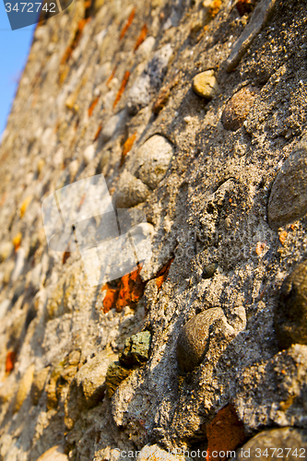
The Euclidean distance from pixel x=195, y=300 to the gray stone near x=87, y=387 measures 22.2 cm.
The nearer to the camera, of the rounded stone near x=196, y=338 and the gray stone near x=87, y=387, is the rounded stone.
The 3D distance between the rounded stone near x=196, y=338 and the dark stone near x=136, y=349 comes to 10.8 cm.
